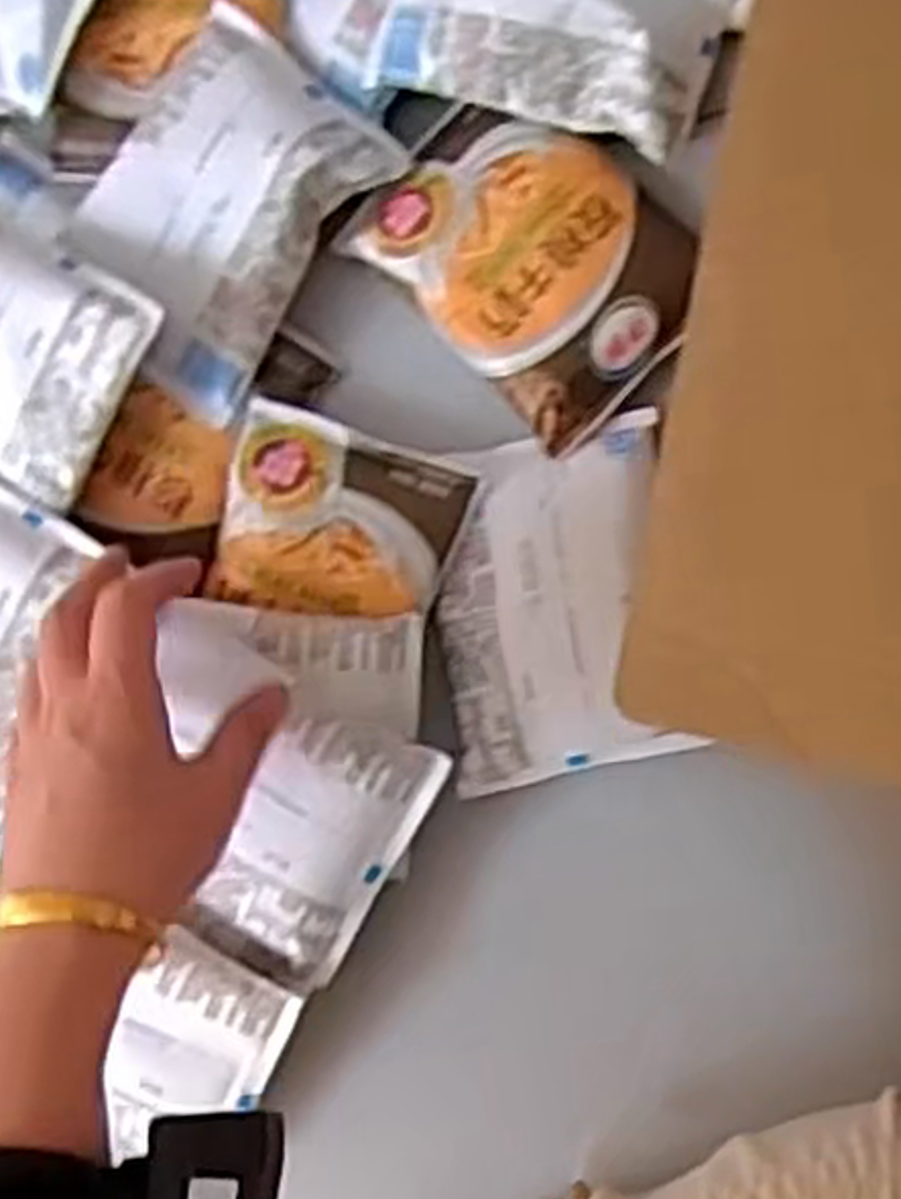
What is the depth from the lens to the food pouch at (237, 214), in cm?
52.4
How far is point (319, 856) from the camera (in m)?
0.499
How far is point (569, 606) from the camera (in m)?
0.515
